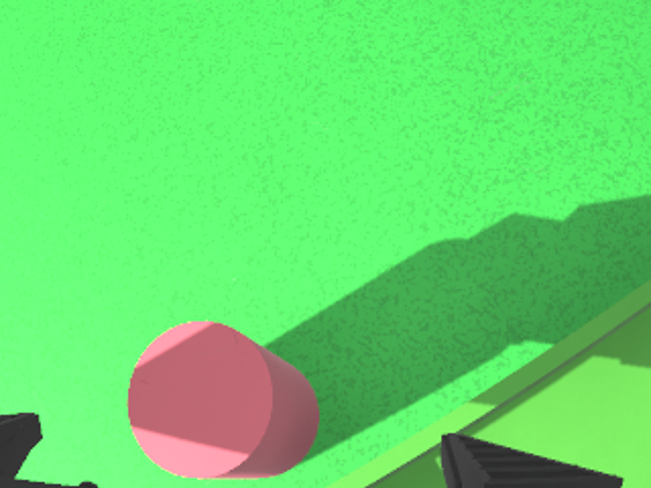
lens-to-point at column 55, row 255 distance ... 26.0 cm
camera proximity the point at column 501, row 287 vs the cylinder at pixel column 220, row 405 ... The cylinder at pixel column 220, row 405
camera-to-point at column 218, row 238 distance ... 24.5 cm
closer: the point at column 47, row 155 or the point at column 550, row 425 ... The point at column 550, row 425
